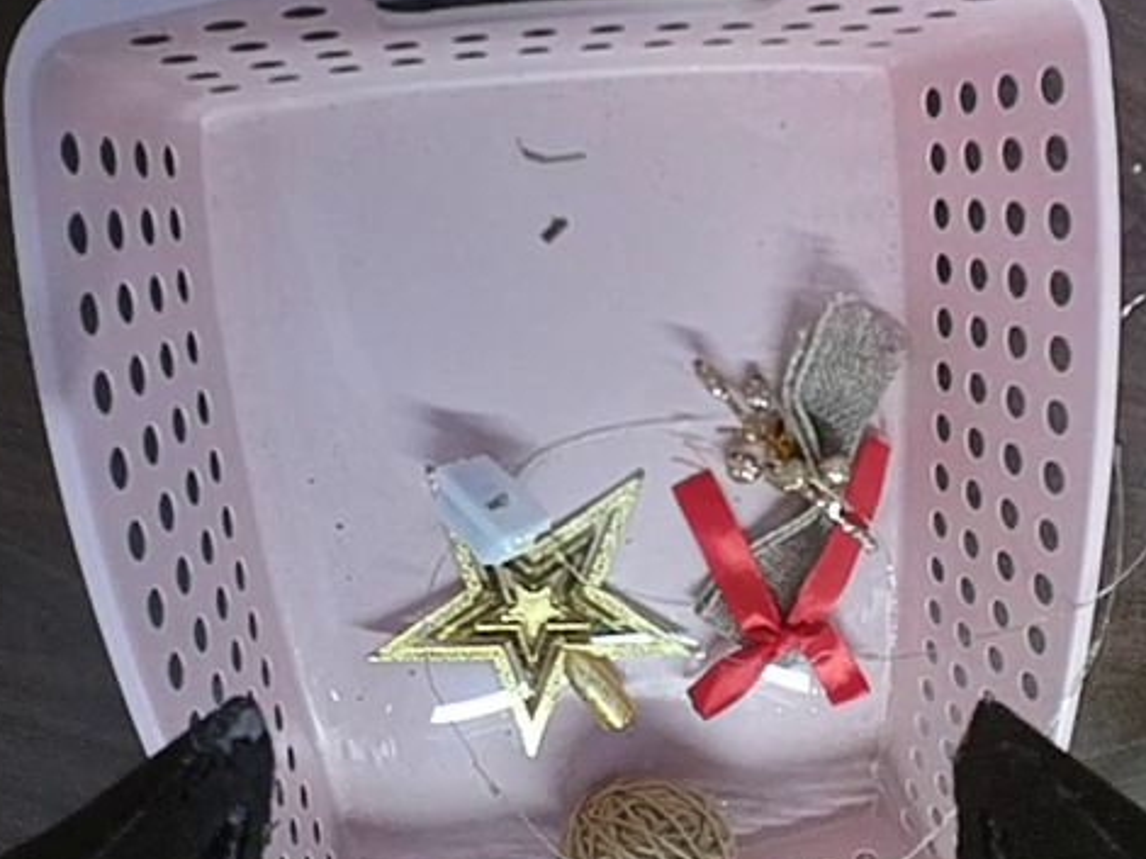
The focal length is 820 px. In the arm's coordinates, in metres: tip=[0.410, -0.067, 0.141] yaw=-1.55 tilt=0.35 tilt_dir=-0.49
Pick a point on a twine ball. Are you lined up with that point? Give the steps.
Twine ball: pixel (643, 835)
Spot straight below the gripper: (538, 491)
Offset right in the picture ~ 0.025 m
Offset up in the picture ~ -0.103 m
Picture right, in the arm's axes = (cos(yaw), sin(yaw)) = (cos(-1.55), sin(-1.55)) = (0.021, -1.000)
Picture up, in the arm's axes = (-sin(yaw), cos(yaw)) = (1.000, 0.021)
Move = offset right * picture right + offset up * picture up = 0.025 * (0.021, -1.000) + (-0.103) * (1.000, 0.021) = (-0.102, -0.027) m
New position = tip + move = (0.410, -0.067) + (-0.102, -0.027) = (0.308, -0.094) m
Length of the move = sqrt((-0.102)**2 + (-0.027)**2) = 0.106 m
Lined up (within 0.02 m)? 0.106 >= 0.02, so no
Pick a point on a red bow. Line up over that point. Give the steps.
Red bow: pixel (806, 633)
Spot straight below the gripper: (538, 491)
Offset right in the picture ~ 0.079 m
Offset up in the picture ~ -0.052 m
Picture right, in the arm's axes = (cos(yaw), sin(yaw)) = (cos(-1.55), sin(-1.55)) = (0.021, -1.000)
Picture up, in the arm's axes = (-sin(yaw), cos(yaw)) = (1.000, 0.021)
Move = offset right * picture right + offset up * picture up = 0.079 * (0.021, -1.000) + (-0.052) * (1.000, 0.021) = (-0.050, -0.080) m
New position = tip + move = (0.410, -0.067) + (-0.050, -0.080) = (0.360, -0.147) m
Length of the move = sqrt((-0.050)**2 + (-0.080)**2) = 0.094 m
Lined up before the move (within 0.02 m)? 0.094 >= 0.02, so no
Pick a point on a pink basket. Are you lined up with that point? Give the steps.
Pink basket: pixel (298, 288)
Spot straight below the gripper: (538, 491)
Offset right in the picture ~ -0.061 m
Offset up in the picture ~ 0.052 m
Picture right, in the arm's axes = (cos(yaw), sin(yaw)) = (cos(-1.55), sin(-1.55)) = (0.021, -1.000)
Picture up, in the arm's axes = (-sin(yaw), cos(yaw)) = (1.000, 0.021)
Move = offset right * picture right + offset up * picture up = -0.061 * (0.021, -1.000) + 0.052 * (1.000, 0.021) = (0.051, 0.062) m
New position = tip + move = (0.410, -0.067) + (0.051, 0.062) = (0.461, -0.005) m
Length of the move = sqrt(0.051**2 + 0.062**2) = 0.080 m
Lined up (within 0.02 m)? 0.080 >= 0.02, so no
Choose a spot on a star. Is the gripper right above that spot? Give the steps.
Star: pixel (541, 609)
Spot straight below the gripper: (538, 491)
Offset right in the picture ~ 0.001 m
Offset up in the picture ~ -0.039 m
Picture right, in the arm's axes = (cos(yaw), sin(yaw)) = (cos(-1.55), sin(-1.55)) = (0.021, -1.000)
Picture up, in the arm's axes = (-sin(yaw), cos(yaw)) = (1.000, 0.021)
Move = offset right * picture right + offset up * picture up = 0.001 * (0.021, -1.000) + (-0.039) * (1.000, 0.021) = (-0.039, -0.002) m
New position = tip + move = (0.410, -0.067) + (-0.039, -0.002) = (0.371, -0.069) m
Length of the move = sqrt((-0.039)**2 + (-0.002)**2) = 0.039 m
Lined up (within 0.02 m)? 0.039 >= 0.02, so no
